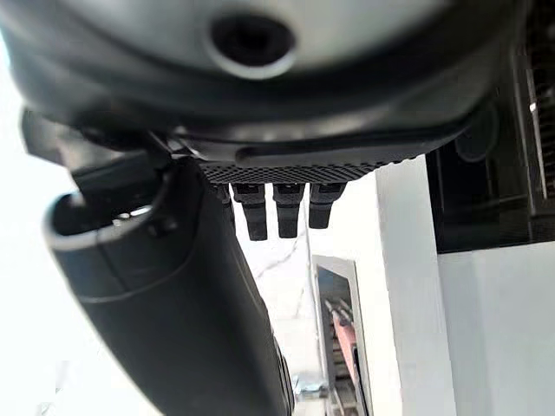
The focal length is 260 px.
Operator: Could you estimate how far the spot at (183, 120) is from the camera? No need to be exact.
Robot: 5 cm, roughly.
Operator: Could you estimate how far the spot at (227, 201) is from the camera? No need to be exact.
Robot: 14 cm, roughly.
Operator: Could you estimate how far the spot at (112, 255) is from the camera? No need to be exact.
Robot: 5 cm, roughly.
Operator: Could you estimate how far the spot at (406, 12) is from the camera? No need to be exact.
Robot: 4 cm, roughly.
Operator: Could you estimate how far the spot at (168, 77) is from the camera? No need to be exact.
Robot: 4 cm, roughly.
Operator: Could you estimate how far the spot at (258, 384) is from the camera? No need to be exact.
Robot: 8 cm, roughly.
